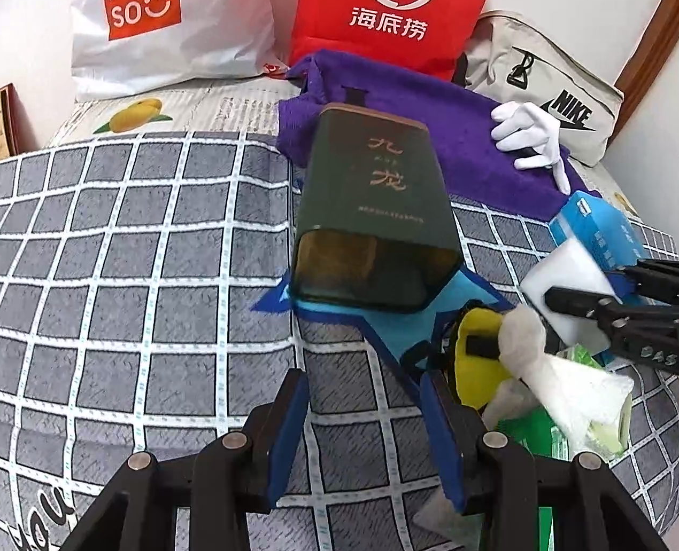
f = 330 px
<question>Seen from the camera, which is farther off, the surface at <535, 546> or the surface at <371, 420>?</question>
<answer>the surface at <371, 420></answer>
<question>Seen from the camera, which is farther off, the surface at <168, 88> or the surface at <229, 424>?</question>
<answer>the surface at <168, 88></answer>
<question>Seen from the camera, which is farther off, the surface at <557, 434> or the surface at <168, 537>?</question>
<answer>the surface at <557, 434></answer>
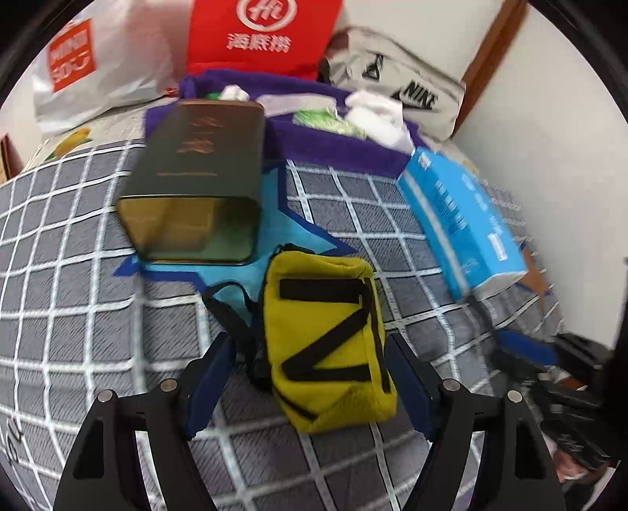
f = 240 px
<question>Seen from the camera, which is farther off, the surface at <179, 294> or the surface at <250, 180>?</question>
<answer>the surface at <179, 294></answer>
<question>Seen from the camera, which is farther off, the surface at <438, 402> or the surface at <237, 381>?</question>
<answer>the surface at <237, 381></answer>
<question>Seen from the camera, which is farther off, the surface at <450, 384> or the surface at <215, 89>?</question>
<answer>the surface at <215, 89></answer>
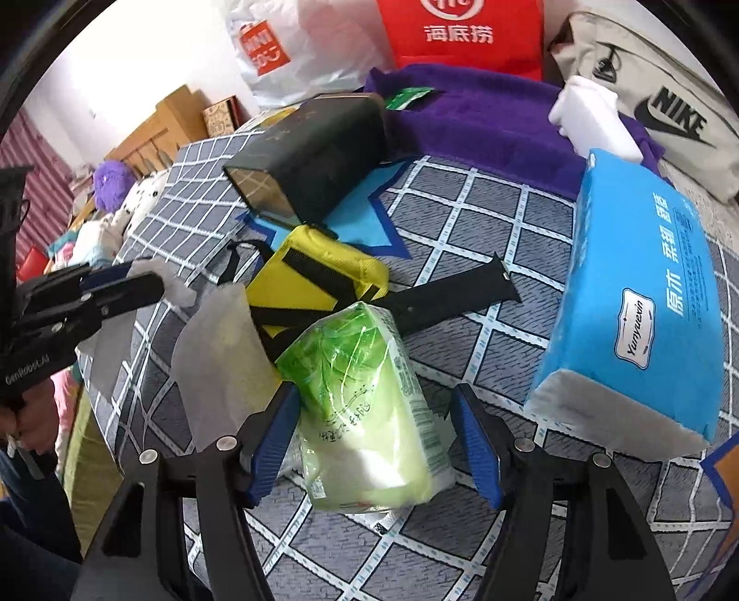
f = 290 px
<question>Seen from the camera, which is farther off, the surface at <347, 83> or the surface at <312, 462>?</question>
<answer>the surface at <347, 83></answer>
<question>Seen from the camera, which is farther off, the surface at <494, 476> or the surface at <333, 304>?</question>
<answer>the surface at <333, 304></answer>
<question>Seen from the camera, which is farther off, the surface at <290, 422> or the surface at <372, 215>?</question>
<answer>the surface at <372, 215></answer>
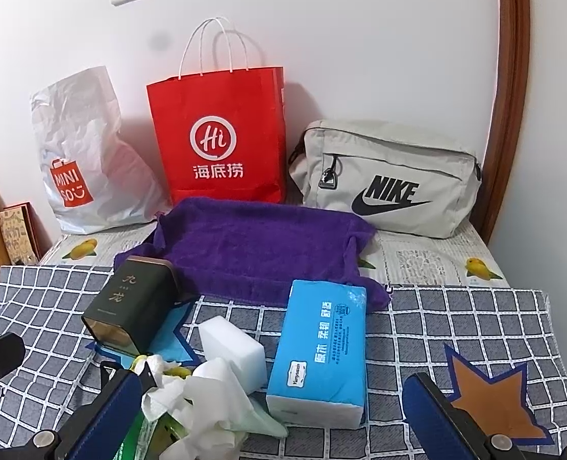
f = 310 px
<question>Seen from the camera, which is farther off, the surface at <263, 336> or the surface at <423, 232>?</question>
<answer>the surface at <423, 232></answer>
<question>Seen from the camera, which is farther off, the surface at <169, 179> or the surface at <374, 310>?</question>
<answer>the surface at <169, 179></answer>
